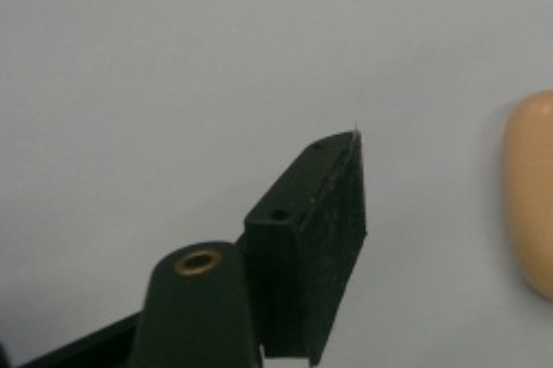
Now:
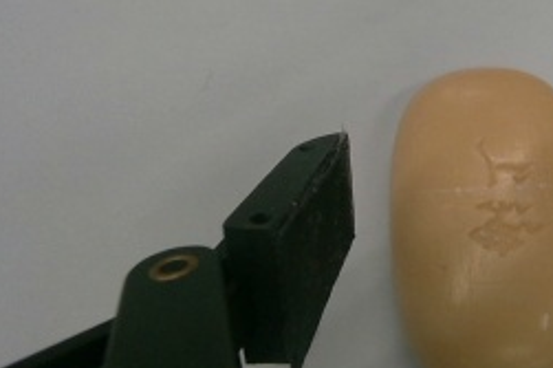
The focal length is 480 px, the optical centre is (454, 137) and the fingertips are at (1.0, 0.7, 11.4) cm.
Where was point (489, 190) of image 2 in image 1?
out of view
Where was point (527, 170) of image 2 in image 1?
out of view
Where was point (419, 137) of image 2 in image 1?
[525, 128]
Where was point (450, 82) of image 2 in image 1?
[543, 96]
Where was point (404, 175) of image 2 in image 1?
[514, 152]
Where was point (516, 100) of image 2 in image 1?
out of view
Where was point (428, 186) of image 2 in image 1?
[533, 159]
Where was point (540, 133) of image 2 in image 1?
out of view
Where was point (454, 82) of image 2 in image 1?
[546, 96]
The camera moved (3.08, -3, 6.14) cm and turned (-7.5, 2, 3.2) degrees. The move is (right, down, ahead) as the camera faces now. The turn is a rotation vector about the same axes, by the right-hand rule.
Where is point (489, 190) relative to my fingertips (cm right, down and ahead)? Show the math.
In image 1: out of view, so can't triangulate
Depth by eye ≈ 12.2 cm
Right of the camera = (x − centre x) × depth / focal length = (489 − 454) × 12.2 / 480 = 0.9 cm
Down from the camera = (y − centre y) × depth / focal length = (190 − 137) × 12.2 / 480 = 1.3 cm
Offset = (right, down, depth) − fingertips = (0.9, 1.3, 12.2) − (1.0, 0.7, 11.4) = (-0.1, 0.6, 0.8) cm
Is that point where the fingertips would close? maybe
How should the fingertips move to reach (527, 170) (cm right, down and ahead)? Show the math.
In image 1: out of view, so can't triangulate
Depth by eye ≈ 12.5 cm
Right of the camera = (x − centre x) × depth / focal length = (527 − 454) × 12.5 / 480 = 1.9 cm
Down from the camera = (y − centre y) × depth / focal length = (170 − 137) × 12.5 / 480 = 0.9 cm
Offset = (right, down, depth) − fingertips = (1.9, 0.9, 12.5) − (1.0, 0.7, 11.4) = (0.9, 0.2, 1.1) cm
Is that point where the fingertips would close? maybe
